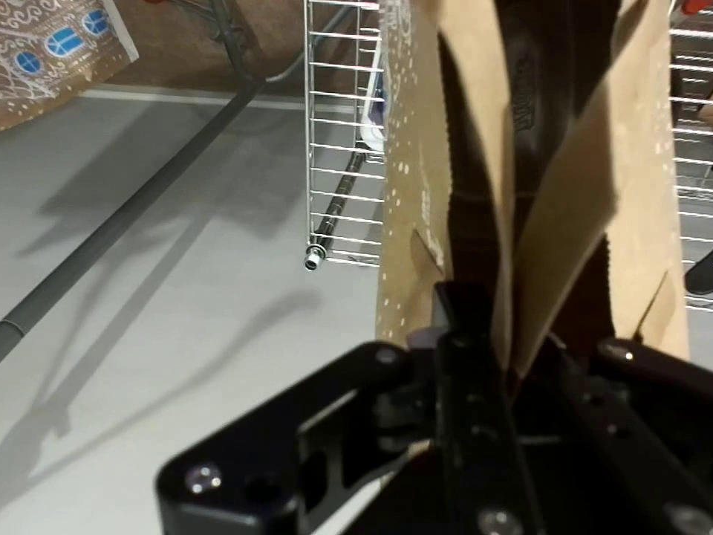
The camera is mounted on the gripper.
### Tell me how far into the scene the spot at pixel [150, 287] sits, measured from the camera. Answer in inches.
34.5

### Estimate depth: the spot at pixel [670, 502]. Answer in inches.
2.8

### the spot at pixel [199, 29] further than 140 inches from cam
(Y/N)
N

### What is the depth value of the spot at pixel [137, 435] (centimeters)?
64.7

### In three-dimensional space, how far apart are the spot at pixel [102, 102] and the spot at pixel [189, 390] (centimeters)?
122.9

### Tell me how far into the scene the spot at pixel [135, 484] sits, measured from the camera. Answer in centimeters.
59.5

